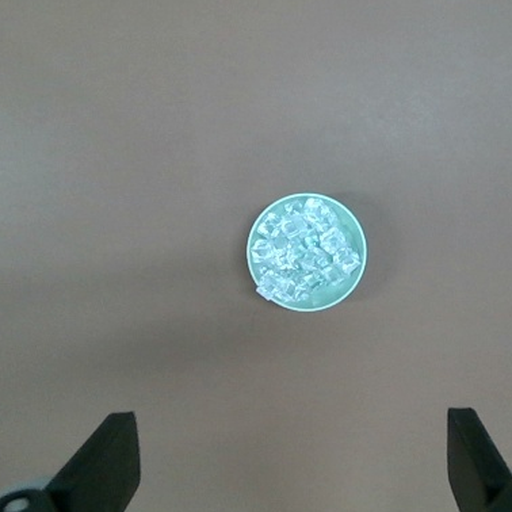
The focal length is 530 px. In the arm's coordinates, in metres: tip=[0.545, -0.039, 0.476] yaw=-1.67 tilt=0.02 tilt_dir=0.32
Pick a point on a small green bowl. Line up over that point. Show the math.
Small green bowl: pixel (327, 297)
Where the gripper would land: (319, 243)
Offset right in the picture: about 0.009 m
Offset up in the picture: about -0.060 m
Picture right, in the arm's axes = (cos(yaw), sin(yaw)) = (cos(-1.67), sin(-1.67)) = (-0.099, -0.995)
Picture up, in the arm's axes = (-sin(yaw), cos(yaw)) = (0.995, -0.099)
Move = offset right * picture right + offset up * picture up = 0.009 * (-0.099, -0.995) + (-0.060) * (0.995, -0.099) = (-0.061, -0.003) m
New position = tip + move = (0.545, -0.039) + (-0.061, -0.003) = (0.484, -0.042) m
Length of the move = sqrt((-0.061)^2 + (-0.003)^2) = 0.061 m
Lined up before the move (within 0.02 m)? 0.061 >= 0.02, so no
